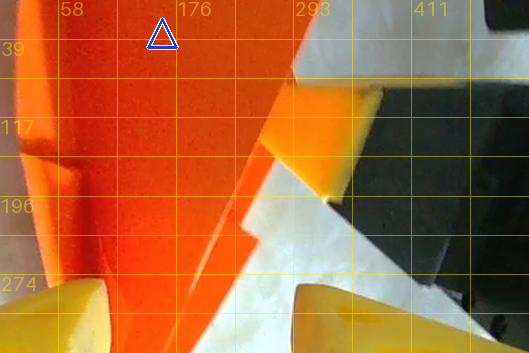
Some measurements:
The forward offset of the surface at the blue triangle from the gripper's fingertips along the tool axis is 0.049 metres.
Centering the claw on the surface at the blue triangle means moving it 0.008 metres left and 0.029 metres up.
